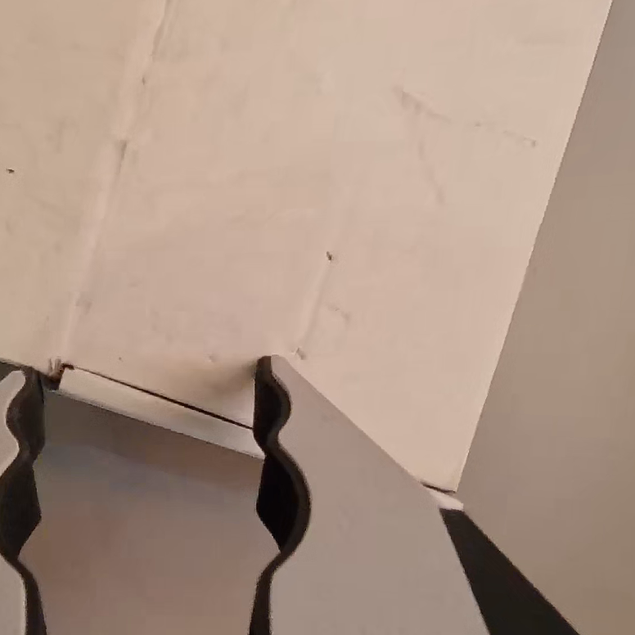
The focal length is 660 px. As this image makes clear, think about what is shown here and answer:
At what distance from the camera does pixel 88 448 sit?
181mm

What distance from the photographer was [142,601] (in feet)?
0.601

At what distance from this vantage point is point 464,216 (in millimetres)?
178

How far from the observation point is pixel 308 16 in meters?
0.164

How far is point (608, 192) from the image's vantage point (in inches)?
10.68

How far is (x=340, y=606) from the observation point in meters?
0.076

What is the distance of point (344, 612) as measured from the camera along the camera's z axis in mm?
75

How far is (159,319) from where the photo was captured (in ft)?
0.468

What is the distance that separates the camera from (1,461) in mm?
89
